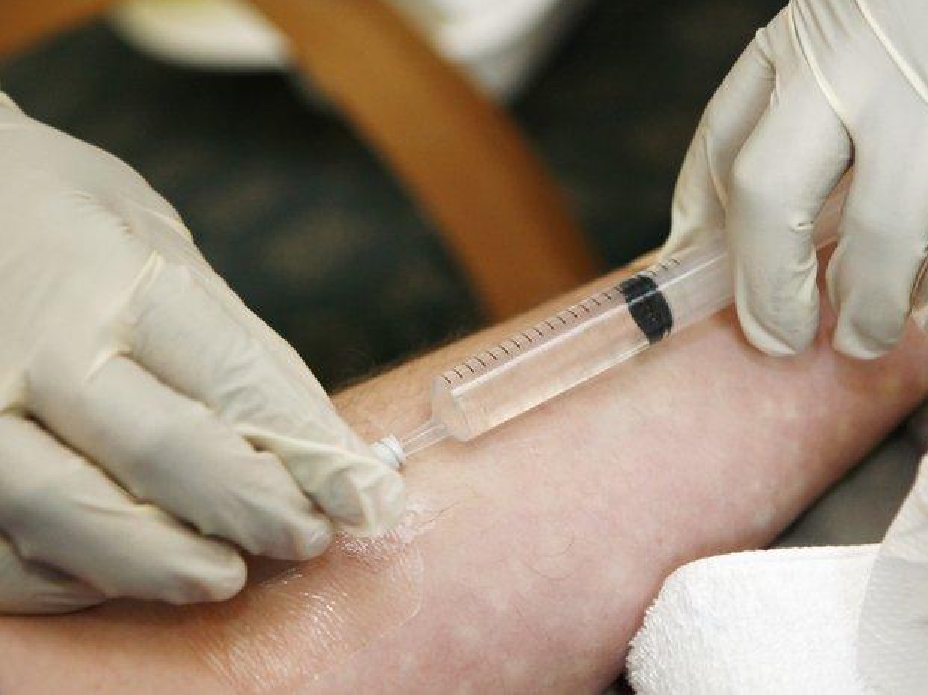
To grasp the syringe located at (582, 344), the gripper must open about 1.7cm.
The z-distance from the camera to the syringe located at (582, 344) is 40.4cm.
